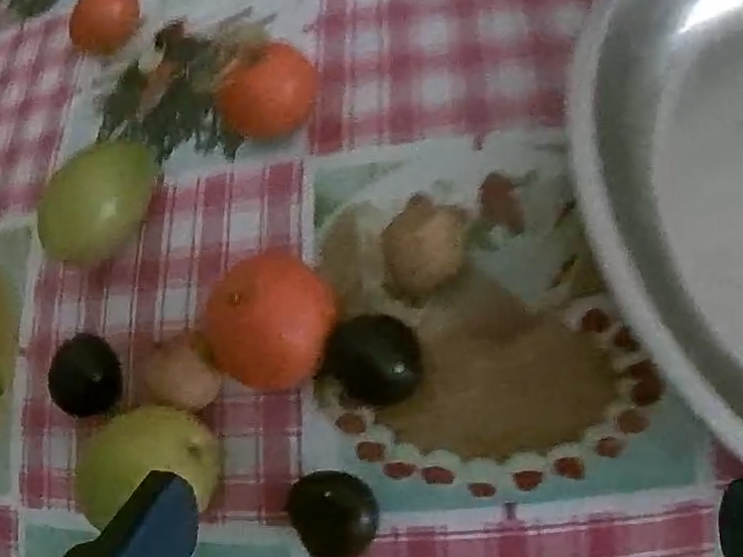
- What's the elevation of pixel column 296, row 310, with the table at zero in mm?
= 30
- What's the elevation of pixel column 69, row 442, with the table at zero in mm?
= 0
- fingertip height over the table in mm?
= 47
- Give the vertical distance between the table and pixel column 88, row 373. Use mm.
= 19
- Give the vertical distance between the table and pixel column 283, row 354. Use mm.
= 27
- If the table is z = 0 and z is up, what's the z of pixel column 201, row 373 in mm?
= 18
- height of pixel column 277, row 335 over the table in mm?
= 30
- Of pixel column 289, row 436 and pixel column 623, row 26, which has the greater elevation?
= pixel column 623, row 26
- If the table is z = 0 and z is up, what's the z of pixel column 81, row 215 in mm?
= 29
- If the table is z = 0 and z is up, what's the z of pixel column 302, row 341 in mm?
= 27
